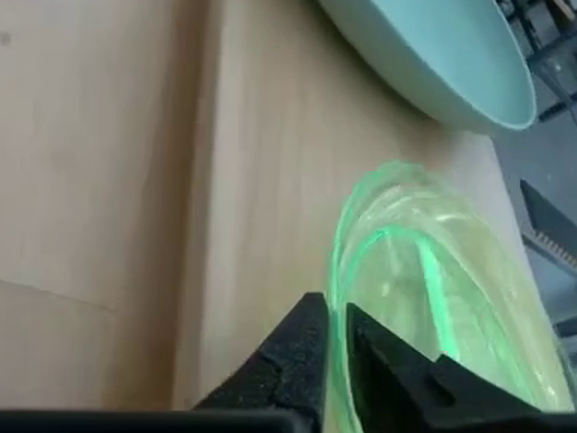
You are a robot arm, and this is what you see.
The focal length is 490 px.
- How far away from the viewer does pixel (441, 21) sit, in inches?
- 11.3 inches, roughly.
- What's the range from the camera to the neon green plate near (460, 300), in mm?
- 172 millimetres from the camera.
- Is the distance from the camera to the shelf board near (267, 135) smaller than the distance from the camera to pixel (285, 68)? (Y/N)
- Y.
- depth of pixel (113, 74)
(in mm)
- It's 183 millimetres away.
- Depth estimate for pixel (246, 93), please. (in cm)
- 15.3 centimetres, roughly.
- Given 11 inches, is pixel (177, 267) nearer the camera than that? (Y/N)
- Y.
